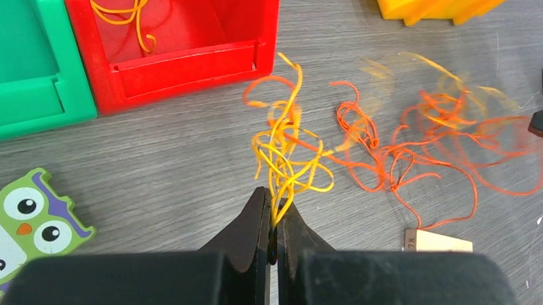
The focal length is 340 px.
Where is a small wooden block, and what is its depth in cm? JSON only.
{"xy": [424, 240], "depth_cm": 30.0}
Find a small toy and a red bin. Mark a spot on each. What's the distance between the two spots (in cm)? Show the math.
Small toy: at (15, 229), depth ~ 17.2 cm
Red bin: at (209, 19), depth ~ 26.6 cm
Offset in the image plane ~ 16.9 cm
Depth offset = 26.6 - 17.2 = 9.4 cm
Total distance = sqrt(offset in the image plane**2 + depth offset**2) = sqrt(16.9**2 + 9.4**2) = 19.3 cm
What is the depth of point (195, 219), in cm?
23.1
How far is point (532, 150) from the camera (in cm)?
43.5
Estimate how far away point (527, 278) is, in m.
0.37
